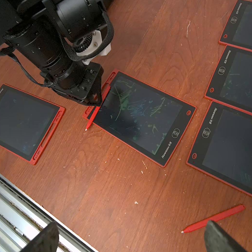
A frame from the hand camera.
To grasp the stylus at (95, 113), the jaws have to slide left.
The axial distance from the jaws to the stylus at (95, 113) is 29.6cm.
